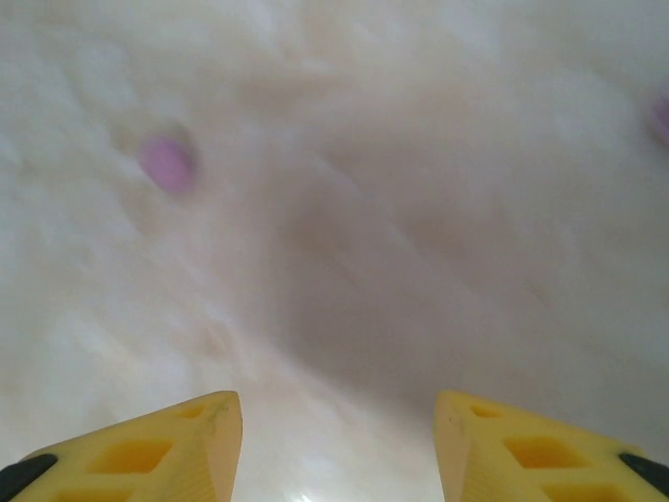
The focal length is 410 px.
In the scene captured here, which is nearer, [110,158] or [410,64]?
[410,64]

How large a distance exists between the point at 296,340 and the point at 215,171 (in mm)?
71

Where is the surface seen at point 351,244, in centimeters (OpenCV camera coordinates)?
(0.6, -0.2, 13.8)

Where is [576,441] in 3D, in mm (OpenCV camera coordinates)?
(40, 31, 67)

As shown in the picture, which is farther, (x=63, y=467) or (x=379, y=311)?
(x=379, y=311)

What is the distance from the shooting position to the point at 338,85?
149 millimetres

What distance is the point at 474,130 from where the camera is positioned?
5.24 inches

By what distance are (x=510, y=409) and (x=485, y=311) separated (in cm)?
4.7

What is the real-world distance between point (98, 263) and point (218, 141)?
7.0 cm

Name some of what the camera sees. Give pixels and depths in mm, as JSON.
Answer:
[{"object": "table", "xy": [419, 209], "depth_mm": 134}]

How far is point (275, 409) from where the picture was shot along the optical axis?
0.14 metres

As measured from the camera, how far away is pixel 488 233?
5.00 inches

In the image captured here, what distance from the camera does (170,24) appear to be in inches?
6.90

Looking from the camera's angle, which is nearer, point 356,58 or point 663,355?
point 663,355

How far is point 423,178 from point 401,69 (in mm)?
40

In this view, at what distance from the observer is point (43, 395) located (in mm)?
163

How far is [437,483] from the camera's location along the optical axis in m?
0.12

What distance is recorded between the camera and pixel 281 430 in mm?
135
